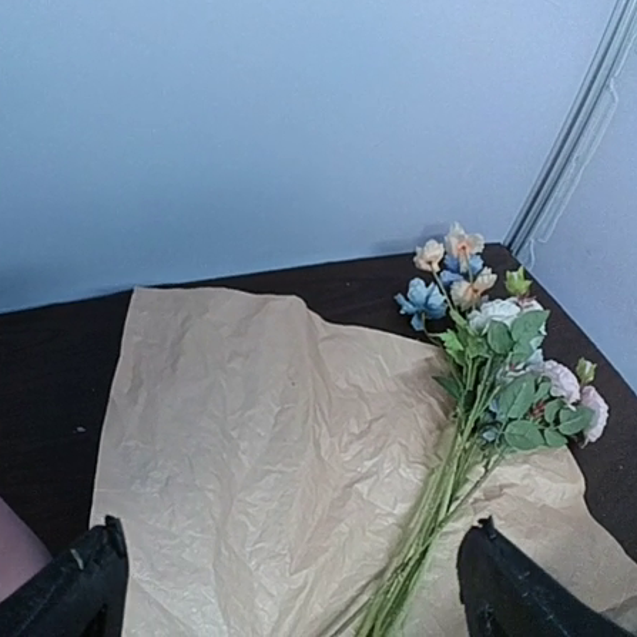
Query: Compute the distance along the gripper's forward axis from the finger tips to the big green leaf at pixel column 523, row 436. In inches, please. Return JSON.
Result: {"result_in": 11.3}
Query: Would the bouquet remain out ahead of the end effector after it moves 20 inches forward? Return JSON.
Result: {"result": false}
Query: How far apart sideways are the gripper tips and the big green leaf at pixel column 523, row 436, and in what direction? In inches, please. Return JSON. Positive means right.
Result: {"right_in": 9.3}
